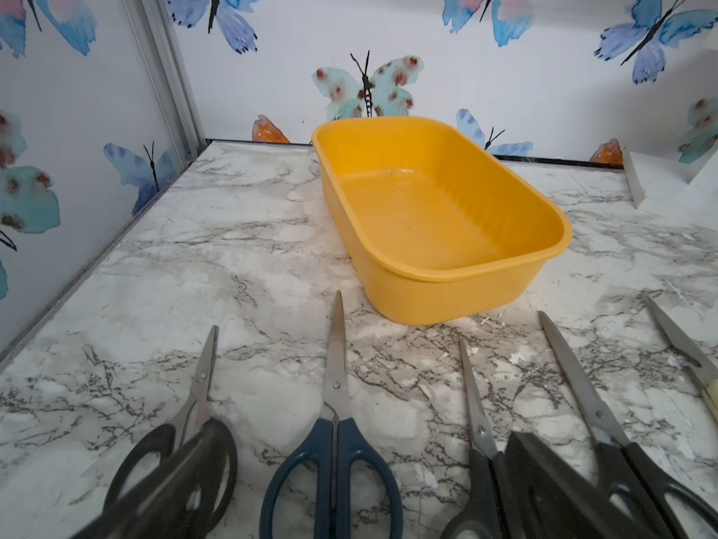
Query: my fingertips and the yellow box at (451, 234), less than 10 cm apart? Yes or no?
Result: No
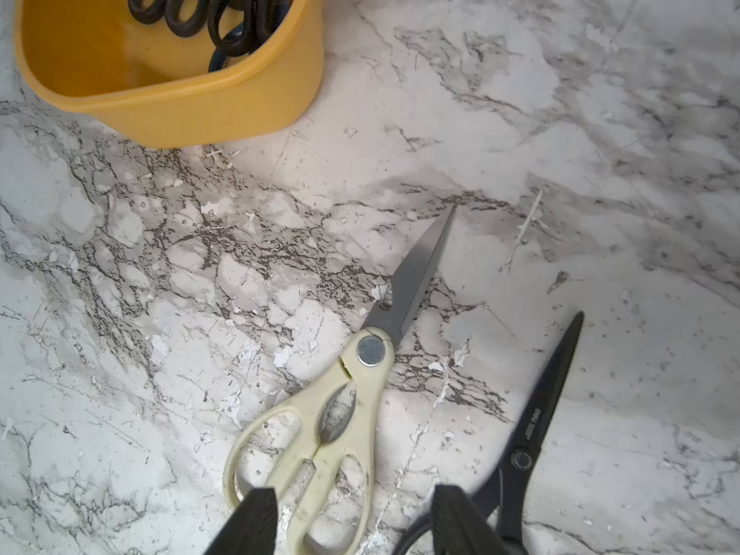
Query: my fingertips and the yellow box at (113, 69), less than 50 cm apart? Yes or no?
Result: Yes
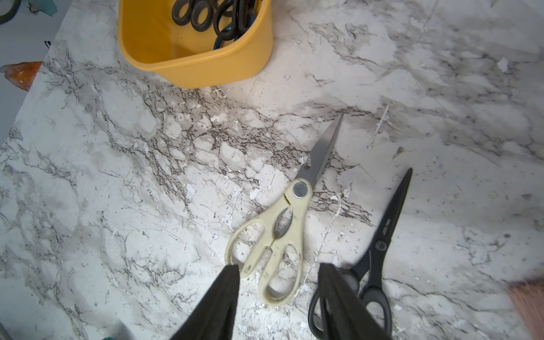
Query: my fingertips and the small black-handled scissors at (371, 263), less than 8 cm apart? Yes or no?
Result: No
